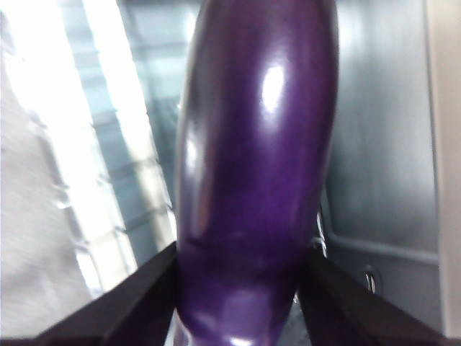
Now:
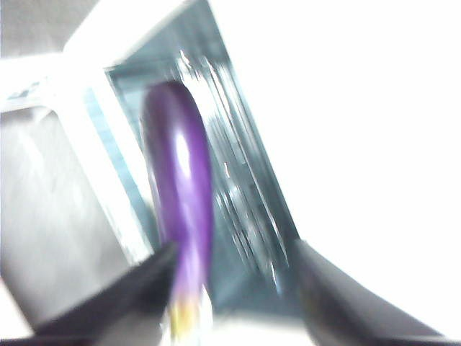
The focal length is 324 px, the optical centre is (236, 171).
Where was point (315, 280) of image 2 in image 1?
on the gripper
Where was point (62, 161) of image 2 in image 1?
[24, 118]
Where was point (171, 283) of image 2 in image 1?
on the gripper
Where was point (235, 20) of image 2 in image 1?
out of view
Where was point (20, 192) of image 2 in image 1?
out of view
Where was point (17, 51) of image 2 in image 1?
out of view
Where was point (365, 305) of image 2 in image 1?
on the gripper
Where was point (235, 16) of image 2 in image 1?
out of view
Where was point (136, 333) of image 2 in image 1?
on the gripper
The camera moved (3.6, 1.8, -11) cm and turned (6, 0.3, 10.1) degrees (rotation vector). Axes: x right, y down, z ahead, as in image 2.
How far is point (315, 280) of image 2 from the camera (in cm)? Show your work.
Match in image 1: it moves with the camera, so can't triangulate
Estimated depth ≈ 9.2 cm
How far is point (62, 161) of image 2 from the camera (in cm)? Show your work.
Match in image 1: (24, 118)
Lens distortion: small
Corrected for the turn = (24, 118) rotated by (-6, -0.3, -10.1) degrees = (20, 190)
Disparity in x = 20 - 62 = -42 px
Pixels from centre = 20 - 236 = -216 px
Depth = (focal length * move right - pixels from centre * move ahead) / disparity = (324 * 3.6 - (-216) * (-11)) / (-42) = (1166.4 - 2376) / (-42) = -1209.6 / (-42) = 28.8 cm
